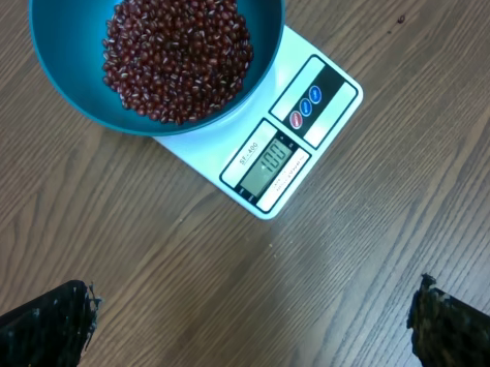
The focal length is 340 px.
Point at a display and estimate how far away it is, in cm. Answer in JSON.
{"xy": [273, 158], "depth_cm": 30.0}
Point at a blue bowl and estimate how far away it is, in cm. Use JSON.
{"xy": [69, 17], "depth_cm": 24.8}
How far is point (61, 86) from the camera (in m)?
0.218
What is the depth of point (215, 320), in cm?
31.2
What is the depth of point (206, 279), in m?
0.313
